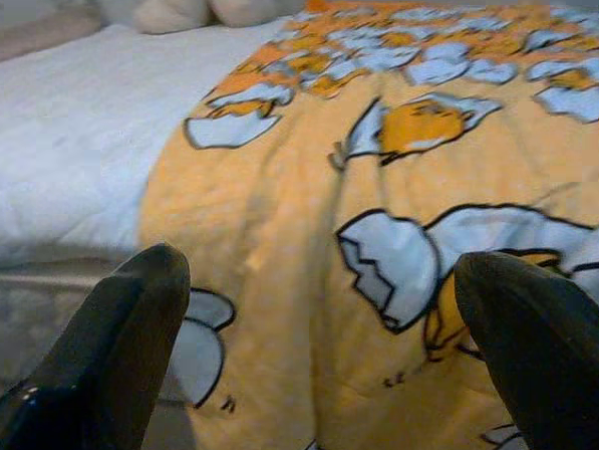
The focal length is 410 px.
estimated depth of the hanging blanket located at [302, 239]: 40.6 centimetres
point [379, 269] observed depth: 38.8 centimetres
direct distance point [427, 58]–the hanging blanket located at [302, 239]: 55.3 centimetres
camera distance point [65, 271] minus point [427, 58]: -28.1 centimetres
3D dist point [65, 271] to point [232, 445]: 28.8 centimetres
